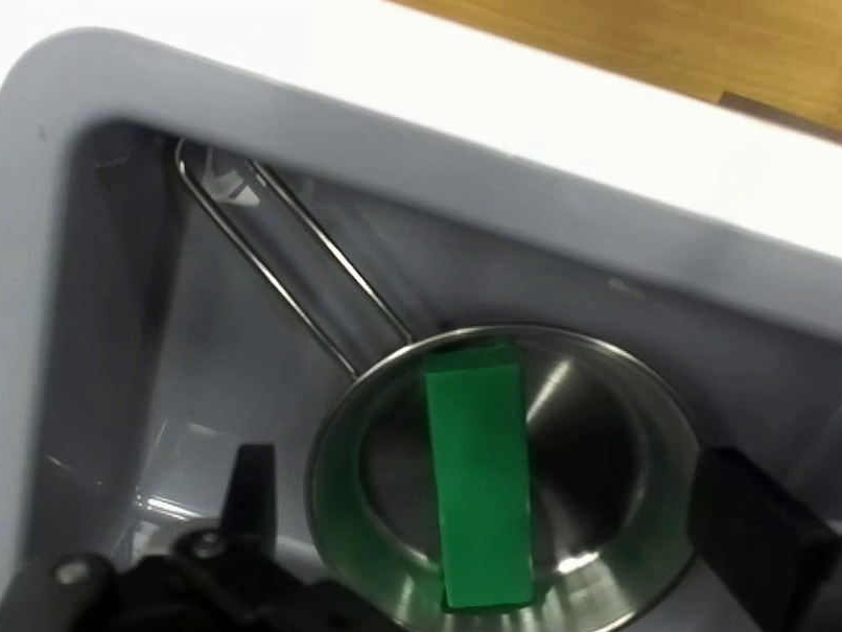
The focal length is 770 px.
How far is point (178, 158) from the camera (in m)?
0.205
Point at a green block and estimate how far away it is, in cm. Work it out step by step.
Location: (472, 377)
Endpoints: (435, 481), (529, 473)
Size in pixels = √((529 − 435)² + (481 − 473)²) = 94 px
Real size ≈ 2.9 cm
Depth = focal length × real size ÷ size in pixels = 770 × 2.9 ÷ 94 = 23.8 cm
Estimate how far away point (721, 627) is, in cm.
25.6
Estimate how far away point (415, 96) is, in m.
0.140
